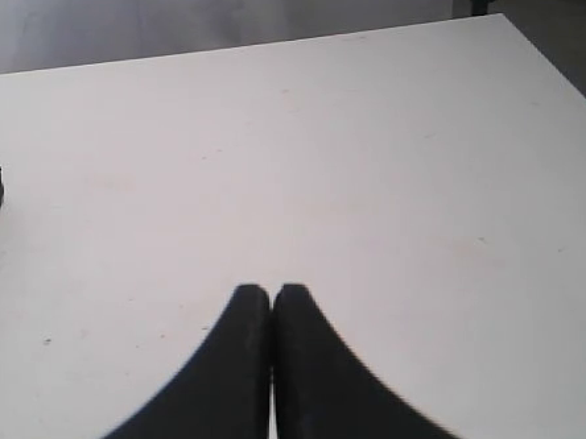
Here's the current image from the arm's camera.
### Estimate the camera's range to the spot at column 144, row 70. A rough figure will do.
The camera is 63 cm from the spot at column 144, row 70.

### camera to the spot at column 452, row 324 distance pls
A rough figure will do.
I'd estimate 35 cm.

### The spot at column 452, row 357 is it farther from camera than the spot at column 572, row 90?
no

